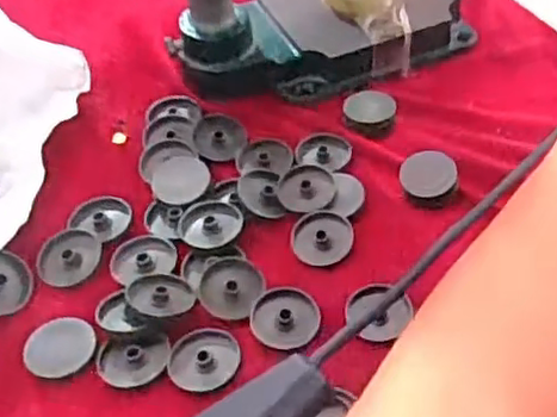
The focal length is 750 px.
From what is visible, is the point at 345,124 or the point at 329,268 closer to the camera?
the point at 329,268

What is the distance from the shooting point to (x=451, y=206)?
1.355 feet

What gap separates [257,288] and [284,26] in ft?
0.676

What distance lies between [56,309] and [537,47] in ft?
1.142

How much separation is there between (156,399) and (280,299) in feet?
0.243

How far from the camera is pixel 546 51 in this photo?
0.498 meters

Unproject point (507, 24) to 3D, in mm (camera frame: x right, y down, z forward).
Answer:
(167, -134, 525)

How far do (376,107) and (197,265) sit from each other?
0.155 m

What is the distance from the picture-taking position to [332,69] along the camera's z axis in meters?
0.497

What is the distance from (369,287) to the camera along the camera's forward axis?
0.386 m

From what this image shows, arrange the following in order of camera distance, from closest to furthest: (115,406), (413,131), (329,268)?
(115,406) → (329,268) → (413,131)

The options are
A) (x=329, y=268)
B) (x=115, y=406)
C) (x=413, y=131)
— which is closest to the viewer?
(x=115, y=406)

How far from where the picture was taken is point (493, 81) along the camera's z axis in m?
0.484

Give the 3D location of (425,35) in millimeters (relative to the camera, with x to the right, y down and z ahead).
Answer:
(102, -120, 506)

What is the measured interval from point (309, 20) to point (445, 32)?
9.5 centimetres

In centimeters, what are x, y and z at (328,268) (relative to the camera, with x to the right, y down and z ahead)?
(2.8, 3.2, 39.9)

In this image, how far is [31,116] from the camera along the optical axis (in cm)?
49.5

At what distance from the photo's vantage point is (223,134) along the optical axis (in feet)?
1.544

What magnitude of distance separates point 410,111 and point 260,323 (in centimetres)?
17.8

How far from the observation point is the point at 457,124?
1.521 feet

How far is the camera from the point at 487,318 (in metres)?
0.228

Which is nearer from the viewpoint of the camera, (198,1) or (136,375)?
(136,375)

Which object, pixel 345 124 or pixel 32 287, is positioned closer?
pixel 32 287
